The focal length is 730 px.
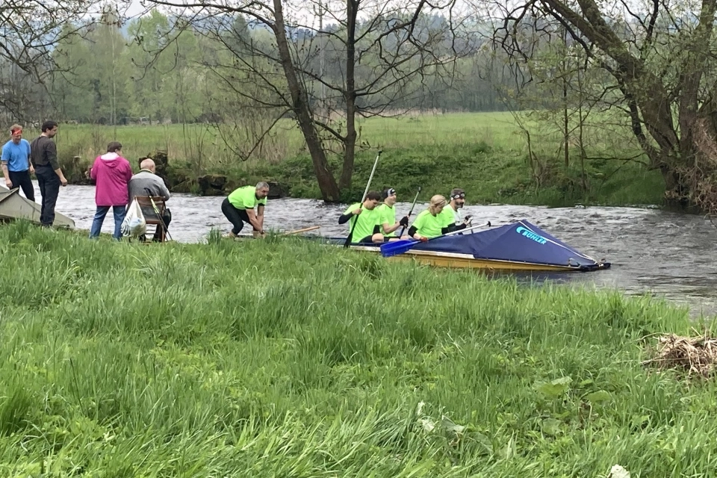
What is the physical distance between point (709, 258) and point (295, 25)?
11.8m

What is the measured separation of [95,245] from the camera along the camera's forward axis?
302 inches

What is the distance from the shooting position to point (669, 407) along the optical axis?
4070 mm

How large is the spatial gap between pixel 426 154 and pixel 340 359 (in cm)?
2149

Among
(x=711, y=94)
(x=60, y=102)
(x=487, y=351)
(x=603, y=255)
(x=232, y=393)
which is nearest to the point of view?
(x=232, y=393)

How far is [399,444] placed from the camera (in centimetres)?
334

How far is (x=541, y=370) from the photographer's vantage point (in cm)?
473

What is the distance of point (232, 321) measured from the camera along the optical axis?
5.37 m

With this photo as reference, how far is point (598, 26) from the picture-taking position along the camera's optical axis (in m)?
16.3

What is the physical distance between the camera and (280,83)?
21.5 meters

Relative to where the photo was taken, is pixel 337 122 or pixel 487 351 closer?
pixel 487 351

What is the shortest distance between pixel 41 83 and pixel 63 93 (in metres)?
4.82

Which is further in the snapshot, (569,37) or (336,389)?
(569,37)

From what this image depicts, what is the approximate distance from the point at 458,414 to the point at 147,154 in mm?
25417

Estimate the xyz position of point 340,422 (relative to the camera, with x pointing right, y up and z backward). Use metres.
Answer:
(-0.09, -0.85, -3.39)

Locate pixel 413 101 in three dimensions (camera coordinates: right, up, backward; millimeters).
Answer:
(1665, 4157, -22156)

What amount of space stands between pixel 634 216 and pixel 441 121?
81.0 feet

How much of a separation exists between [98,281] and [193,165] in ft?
65.2

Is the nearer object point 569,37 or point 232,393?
point 232,393

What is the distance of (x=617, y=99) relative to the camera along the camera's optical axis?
17156 millimetres

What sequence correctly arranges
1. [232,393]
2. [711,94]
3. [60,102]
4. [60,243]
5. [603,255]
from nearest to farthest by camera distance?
[232,393], [60,243], [603,255], [711,94], [60,102]

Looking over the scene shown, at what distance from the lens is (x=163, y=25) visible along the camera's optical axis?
18984mm

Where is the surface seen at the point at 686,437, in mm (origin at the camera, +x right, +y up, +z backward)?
(1604, -971, -3578)
